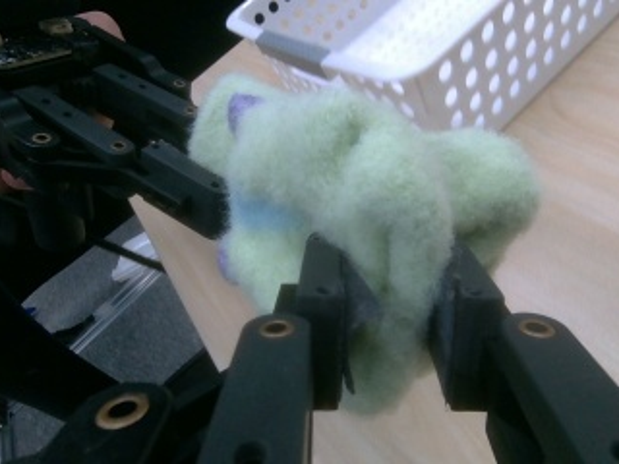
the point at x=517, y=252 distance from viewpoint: 0.199 metres.
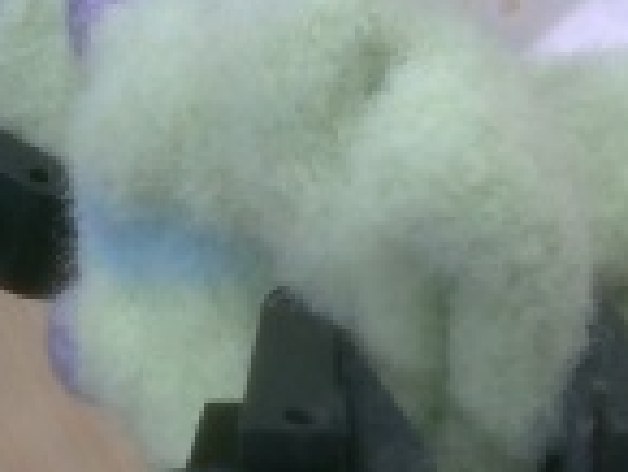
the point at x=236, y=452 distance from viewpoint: 0.078 metres.
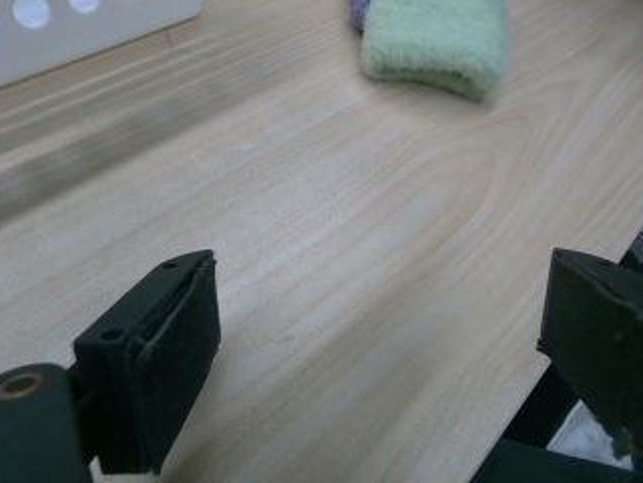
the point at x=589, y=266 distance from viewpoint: 0.079 metres.
